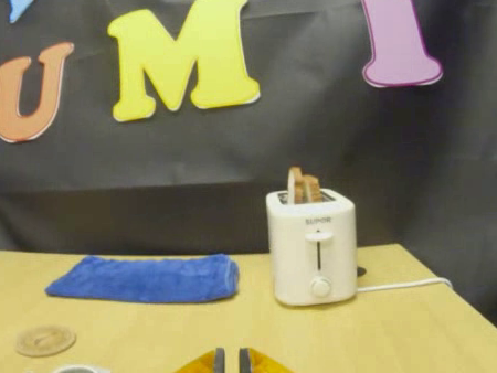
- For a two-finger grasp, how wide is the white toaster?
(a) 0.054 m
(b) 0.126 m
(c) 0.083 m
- b
